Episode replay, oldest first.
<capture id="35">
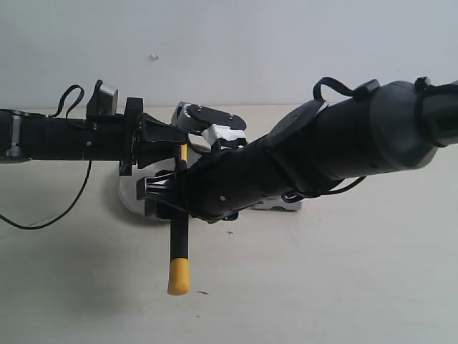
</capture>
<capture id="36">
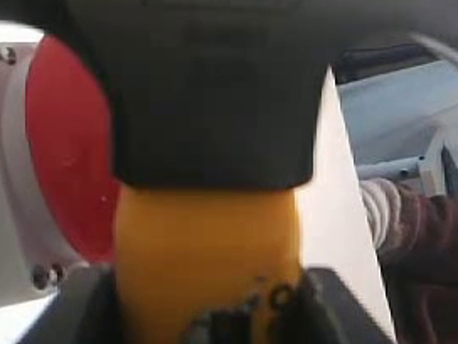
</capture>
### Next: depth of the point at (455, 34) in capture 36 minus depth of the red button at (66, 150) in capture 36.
-15.1cm

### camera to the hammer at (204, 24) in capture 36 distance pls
9.1cm

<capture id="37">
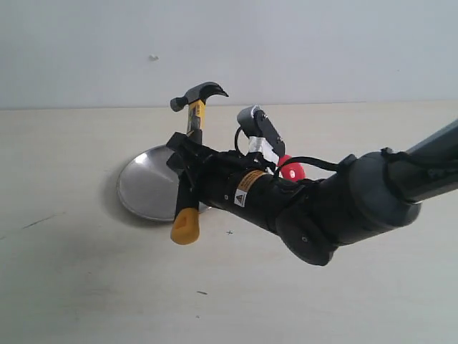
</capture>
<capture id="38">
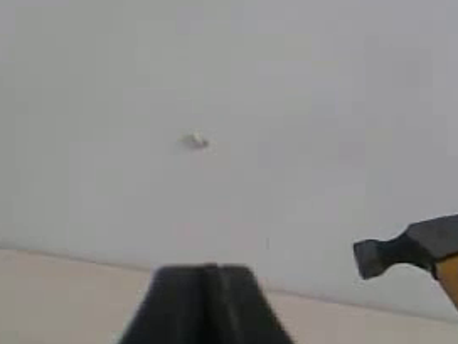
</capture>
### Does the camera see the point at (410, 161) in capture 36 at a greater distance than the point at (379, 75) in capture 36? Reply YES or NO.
NO

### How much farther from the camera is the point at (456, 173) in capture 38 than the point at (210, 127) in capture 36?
64.8cm

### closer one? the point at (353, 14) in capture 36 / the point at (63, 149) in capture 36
the point at (353, 14) in capture 36

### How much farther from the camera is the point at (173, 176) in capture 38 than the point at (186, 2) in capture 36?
61.9cm

